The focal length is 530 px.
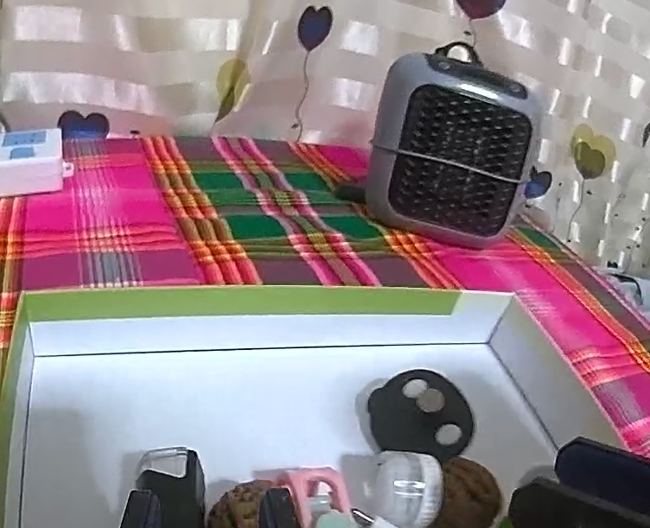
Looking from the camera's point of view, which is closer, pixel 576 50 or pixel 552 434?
pixel 552 434

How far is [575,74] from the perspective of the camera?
21.42 inches

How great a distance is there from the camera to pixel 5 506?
0.400 feet

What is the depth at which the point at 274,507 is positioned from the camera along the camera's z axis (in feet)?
0.335

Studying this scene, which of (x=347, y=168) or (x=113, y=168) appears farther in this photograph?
(x=347, y=168)

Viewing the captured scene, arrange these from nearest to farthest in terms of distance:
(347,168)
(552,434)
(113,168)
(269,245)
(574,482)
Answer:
(574,482) → (552,434) → (269,245) → (113,168) → (347,168)

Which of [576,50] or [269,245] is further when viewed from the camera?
[576,50]

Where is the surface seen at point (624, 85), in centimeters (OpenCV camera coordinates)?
(41.3, -25.5, 61.3)

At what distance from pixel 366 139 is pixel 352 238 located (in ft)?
0.744

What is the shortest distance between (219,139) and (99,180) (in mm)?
148

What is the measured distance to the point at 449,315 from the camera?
269 millimetres

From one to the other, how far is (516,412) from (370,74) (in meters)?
0.373

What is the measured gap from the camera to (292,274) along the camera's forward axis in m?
0.309

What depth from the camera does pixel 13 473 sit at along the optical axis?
140 millimetres

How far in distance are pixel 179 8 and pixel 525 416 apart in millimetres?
396

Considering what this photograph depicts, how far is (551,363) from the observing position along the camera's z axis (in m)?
0.247

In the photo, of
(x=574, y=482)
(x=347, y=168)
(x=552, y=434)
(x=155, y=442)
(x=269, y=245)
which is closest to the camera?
(x=574, y=482)

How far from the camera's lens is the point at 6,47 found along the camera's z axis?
354 mm

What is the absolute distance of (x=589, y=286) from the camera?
42.4 centimetres

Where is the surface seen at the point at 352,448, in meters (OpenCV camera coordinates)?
(0.012, 0.073, 0.204)

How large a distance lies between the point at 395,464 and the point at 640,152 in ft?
2.326

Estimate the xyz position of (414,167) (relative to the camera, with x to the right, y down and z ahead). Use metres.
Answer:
(0.064, -0.069, 0.369)

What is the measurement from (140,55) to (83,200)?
15.6cm
